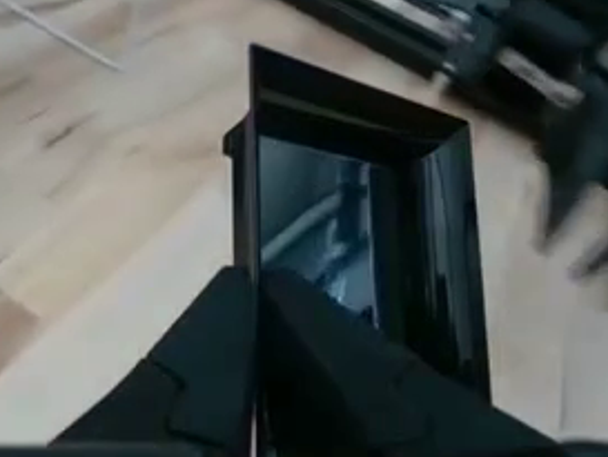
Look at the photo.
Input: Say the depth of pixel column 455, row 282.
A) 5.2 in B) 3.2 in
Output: A
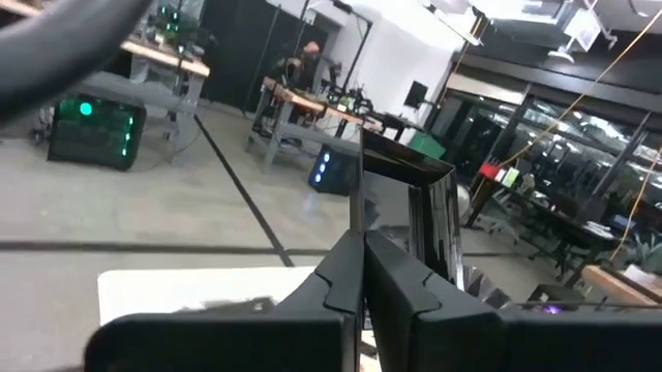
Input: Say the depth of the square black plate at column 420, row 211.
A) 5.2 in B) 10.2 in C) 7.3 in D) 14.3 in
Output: A
